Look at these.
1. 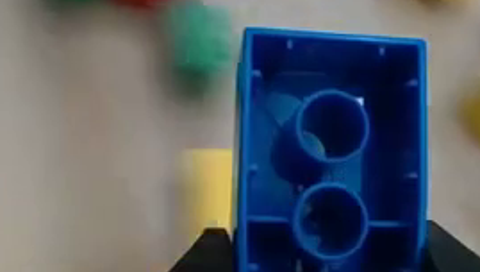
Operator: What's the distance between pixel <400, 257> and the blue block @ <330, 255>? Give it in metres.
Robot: roughly 0.011 m
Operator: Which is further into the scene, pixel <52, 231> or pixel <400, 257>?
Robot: pixel <52, 231>
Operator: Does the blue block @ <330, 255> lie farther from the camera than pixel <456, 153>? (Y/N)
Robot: N
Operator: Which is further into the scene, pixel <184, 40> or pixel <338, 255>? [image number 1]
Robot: pixel <184, 40>
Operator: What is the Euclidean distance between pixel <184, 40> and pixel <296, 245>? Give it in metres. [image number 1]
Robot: roughly 0.191 m
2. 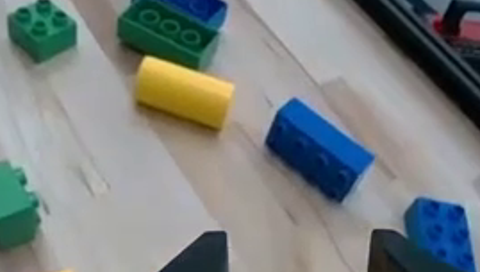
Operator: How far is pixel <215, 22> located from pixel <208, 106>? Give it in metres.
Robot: roughly 0.087 m
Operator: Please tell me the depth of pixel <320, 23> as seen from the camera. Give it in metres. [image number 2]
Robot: roughly 0.478 m
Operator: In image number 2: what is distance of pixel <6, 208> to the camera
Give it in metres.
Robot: roughly 0.281 m
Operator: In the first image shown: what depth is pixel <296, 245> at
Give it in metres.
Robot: roughly 0.091 m
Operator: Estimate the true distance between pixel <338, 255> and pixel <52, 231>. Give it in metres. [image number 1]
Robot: roughly 0.180 m
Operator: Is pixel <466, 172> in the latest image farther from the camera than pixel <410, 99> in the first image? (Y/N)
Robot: Y
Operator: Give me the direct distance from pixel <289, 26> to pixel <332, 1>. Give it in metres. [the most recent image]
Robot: roughly 0.061 m
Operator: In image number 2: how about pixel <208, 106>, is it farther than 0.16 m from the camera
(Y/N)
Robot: Y
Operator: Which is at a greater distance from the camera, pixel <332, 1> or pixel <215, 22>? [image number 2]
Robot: pixel <332, 1>
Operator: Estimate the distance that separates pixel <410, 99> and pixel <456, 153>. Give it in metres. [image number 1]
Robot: roughly 0.200 m
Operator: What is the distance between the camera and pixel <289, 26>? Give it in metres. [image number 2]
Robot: roughly 0.468 m
